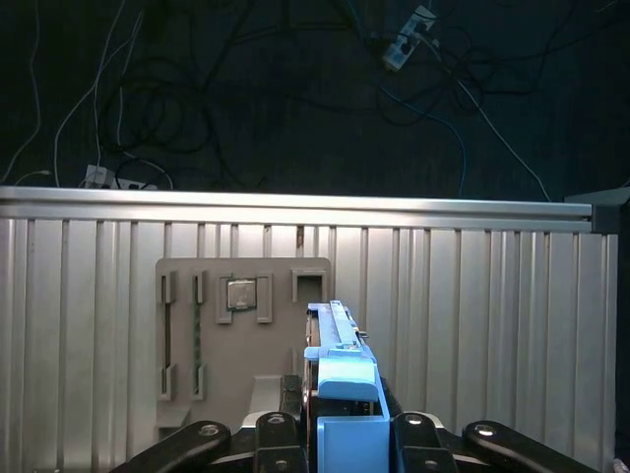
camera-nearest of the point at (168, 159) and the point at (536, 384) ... The point at (536, 384).
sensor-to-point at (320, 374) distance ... 12 centimetres.
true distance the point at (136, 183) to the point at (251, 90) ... 49 centimetres.
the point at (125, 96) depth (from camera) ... 127 centimetres.
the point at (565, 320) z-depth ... 50 centimetres.
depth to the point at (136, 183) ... 127 centimetres.
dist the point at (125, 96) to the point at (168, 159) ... 25 centimetres.
